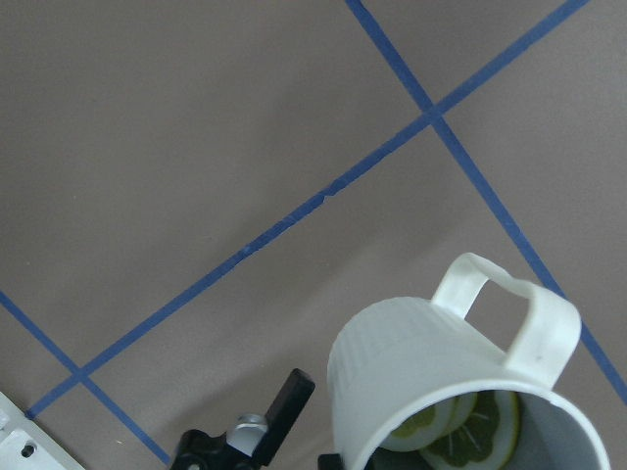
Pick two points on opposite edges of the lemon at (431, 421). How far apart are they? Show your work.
Actual size ≈ 3.3 cm
Edge pixels: (393, 450), (453, 405)
Size in the image = √((453 − 393)² + (450 − 405)²) = 75 px
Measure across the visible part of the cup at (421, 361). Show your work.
Actual size ≈ 9.2 cm
Edge pixels: (329, 361), (566, 361)
Size in the image = 566 − 329 = 237 px
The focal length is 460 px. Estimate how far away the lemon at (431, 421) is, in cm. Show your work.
Depth = focal length × actual size ÷ size in the image = 460 × 3.3 ÷ 75 = 20.2 cm
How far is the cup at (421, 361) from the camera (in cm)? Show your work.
Depth = focal length × actual size ÷ size in the image = 460 × 9.2 ÷ 237 = 17.9 cm
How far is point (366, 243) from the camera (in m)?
0.377
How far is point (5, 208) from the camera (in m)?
0.386
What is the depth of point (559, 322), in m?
0.164
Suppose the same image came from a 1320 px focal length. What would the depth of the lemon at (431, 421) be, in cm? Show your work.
Depth = focal length × actual size ÷ size in the image = 1320 × 3.3 ÷ 75 = 58.1 cm
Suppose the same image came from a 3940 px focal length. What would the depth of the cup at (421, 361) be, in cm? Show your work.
Depth = focal length × actual size ÷ size in the image = 3940 × 9.2 ÷ 237 = 152.9 cm
